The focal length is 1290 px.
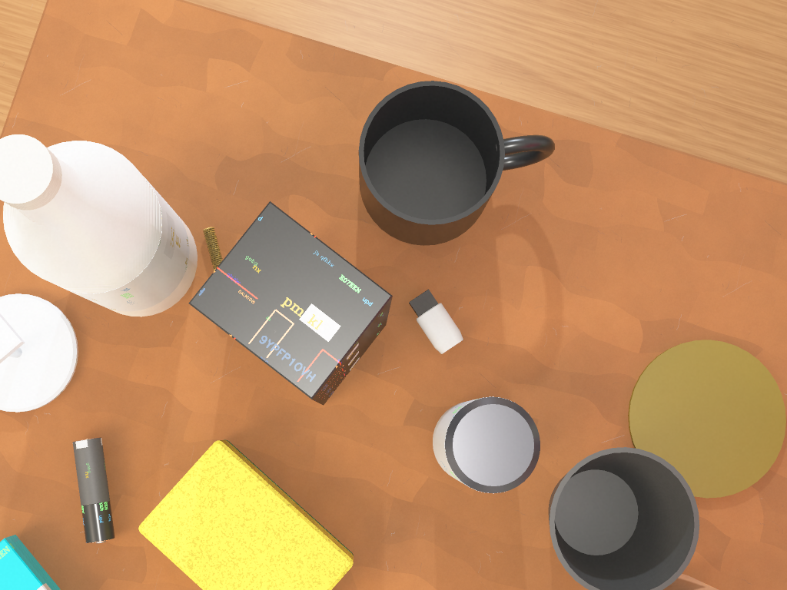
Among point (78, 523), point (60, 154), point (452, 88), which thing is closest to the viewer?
point (60, 154)

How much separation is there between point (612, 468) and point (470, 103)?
0.248 m

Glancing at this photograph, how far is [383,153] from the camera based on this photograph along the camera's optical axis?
0.854 m

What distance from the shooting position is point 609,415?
0.844 m

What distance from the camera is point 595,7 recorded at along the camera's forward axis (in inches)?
65.65

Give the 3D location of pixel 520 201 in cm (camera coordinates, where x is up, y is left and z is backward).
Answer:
(6.2, -8.5, -85.7)

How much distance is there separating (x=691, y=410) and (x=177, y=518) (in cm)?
33.7

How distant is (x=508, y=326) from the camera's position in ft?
2.782

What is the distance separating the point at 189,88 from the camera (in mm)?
859

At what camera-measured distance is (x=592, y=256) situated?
2.802ft

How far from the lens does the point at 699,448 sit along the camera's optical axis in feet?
2.752

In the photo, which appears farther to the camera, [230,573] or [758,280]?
[758,280]

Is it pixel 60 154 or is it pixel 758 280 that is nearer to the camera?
pixel 60 154

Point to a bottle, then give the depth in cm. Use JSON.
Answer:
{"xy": [94, 225], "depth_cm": 62.2}

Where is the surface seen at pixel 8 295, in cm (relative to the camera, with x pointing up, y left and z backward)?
(0.0, 25.0, -83.6)

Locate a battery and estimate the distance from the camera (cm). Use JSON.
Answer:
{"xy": [94, 490], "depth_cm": 81.3}

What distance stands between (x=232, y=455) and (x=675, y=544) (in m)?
0.274

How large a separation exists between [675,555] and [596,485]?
3.61 inches

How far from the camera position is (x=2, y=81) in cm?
164.0
